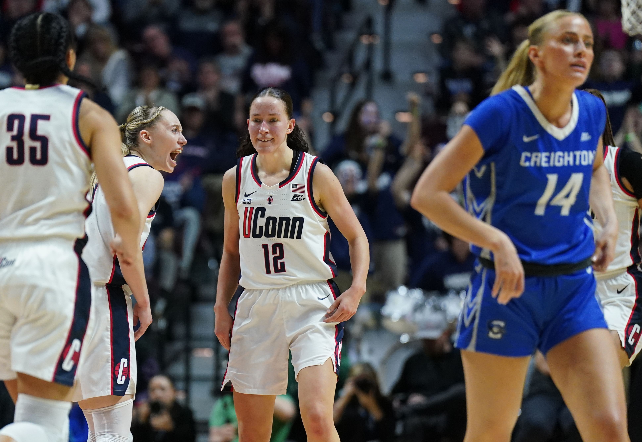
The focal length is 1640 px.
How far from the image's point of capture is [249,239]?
918 centimetres

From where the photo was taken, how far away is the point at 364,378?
1480 centimetres

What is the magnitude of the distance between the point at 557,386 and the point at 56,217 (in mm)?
2357

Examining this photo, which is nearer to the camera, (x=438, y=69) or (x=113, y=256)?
(x=113, y=256)

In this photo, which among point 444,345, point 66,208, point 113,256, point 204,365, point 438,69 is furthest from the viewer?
point 438,69

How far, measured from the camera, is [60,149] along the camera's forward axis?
263 inches

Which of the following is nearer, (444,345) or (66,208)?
(66,208)

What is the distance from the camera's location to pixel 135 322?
9.11 metres

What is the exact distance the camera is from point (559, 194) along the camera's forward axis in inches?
285

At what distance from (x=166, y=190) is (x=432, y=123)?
3.59 meters

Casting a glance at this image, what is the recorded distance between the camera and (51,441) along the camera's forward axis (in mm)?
6562

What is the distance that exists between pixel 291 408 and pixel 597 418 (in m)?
8.21

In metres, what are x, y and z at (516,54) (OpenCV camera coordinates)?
(0.94, -0.80, 7.90)

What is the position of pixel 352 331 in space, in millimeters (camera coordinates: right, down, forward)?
(332, 1162, 17219)

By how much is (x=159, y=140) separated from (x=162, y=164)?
0.14 metres

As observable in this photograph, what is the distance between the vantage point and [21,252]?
657 cm

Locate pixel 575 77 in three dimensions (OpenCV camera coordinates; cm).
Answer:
(112, -63, 721)

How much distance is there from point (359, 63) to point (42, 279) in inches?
793

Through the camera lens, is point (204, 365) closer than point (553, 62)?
No

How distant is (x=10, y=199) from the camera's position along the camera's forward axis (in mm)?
6648

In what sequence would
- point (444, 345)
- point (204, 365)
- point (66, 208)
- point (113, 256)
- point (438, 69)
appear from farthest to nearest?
point (438, 69)
point (204, 365)
point (444, 345)
point (113, 256)
point (66, 208)

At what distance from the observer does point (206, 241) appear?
19.7 metres

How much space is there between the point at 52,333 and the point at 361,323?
35.1ft
